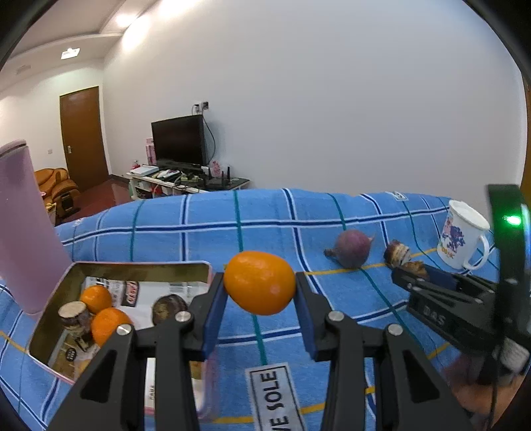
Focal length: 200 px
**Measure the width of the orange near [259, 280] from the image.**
0.037 m

